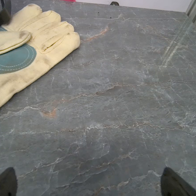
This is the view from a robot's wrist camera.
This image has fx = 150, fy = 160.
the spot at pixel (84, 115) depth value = 18.8 cm
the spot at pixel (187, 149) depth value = 18.4 cm
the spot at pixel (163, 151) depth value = 17.8 cm
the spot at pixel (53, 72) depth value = 21.8 cm
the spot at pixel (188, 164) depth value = 17.4 cm
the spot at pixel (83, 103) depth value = 19.6 cm
